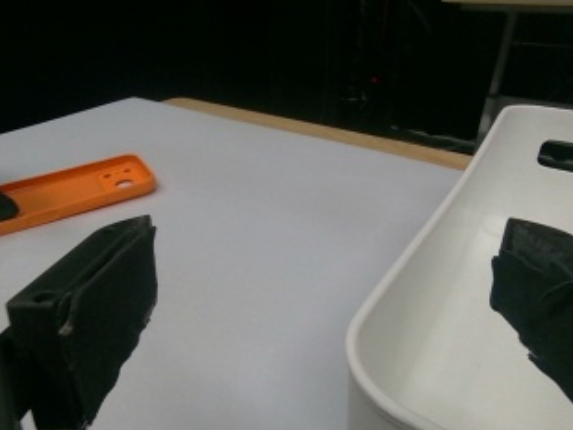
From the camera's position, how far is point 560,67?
1579mm

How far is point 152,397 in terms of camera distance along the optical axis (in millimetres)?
196

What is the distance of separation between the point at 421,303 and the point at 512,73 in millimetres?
1796

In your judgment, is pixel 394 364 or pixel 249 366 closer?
pixel 394 364

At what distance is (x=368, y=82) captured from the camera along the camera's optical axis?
6.509 feet

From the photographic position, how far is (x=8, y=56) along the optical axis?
970mm

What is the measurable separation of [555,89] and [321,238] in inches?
69.20

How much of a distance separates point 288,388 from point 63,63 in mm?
1196

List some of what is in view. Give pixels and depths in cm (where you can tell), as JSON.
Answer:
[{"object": "long white tray", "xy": [464, 225]}, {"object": "phone case", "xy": [65, 193], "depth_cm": 37.2}]

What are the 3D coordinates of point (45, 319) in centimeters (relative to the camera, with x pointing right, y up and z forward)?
(-3.6, -1.6, 6.0)

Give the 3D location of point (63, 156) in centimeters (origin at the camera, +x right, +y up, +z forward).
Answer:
(-25.5, 6.7, 45.8)

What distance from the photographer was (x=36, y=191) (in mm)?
374

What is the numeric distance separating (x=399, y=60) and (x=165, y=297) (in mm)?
1817

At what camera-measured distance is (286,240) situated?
1.018 ft

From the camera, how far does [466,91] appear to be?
1843 millimetres

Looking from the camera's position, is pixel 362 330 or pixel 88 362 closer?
pixel 88 362

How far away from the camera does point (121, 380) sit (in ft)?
0.670

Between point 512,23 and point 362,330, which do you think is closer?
point 362,330
